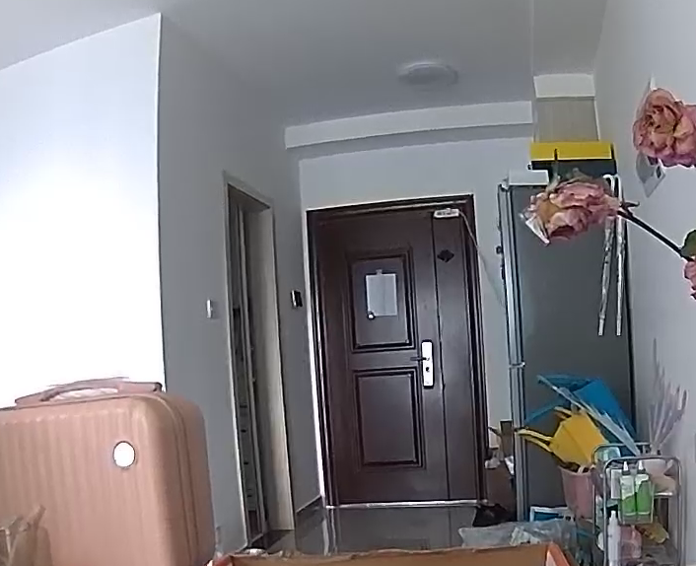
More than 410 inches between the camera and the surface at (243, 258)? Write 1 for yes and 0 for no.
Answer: 0
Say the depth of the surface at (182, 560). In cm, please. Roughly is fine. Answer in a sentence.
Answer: The surface at (182, 560) is at a depth of 77 centimeters.
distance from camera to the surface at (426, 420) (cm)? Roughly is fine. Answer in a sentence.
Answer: From the viewpoint of this photo, the surface at (426, 420) is 503 centimeters away.
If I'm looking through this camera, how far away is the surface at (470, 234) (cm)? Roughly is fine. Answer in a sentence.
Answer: The surface at (470, 234) is at a depth of 509 centimeters.
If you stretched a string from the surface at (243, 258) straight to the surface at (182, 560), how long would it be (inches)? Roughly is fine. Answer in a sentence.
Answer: The actual distance between the surface at (243, 258) and the surface at (182, 560) is close to 145 inches.
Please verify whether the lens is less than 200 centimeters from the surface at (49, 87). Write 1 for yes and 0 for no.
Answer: 0
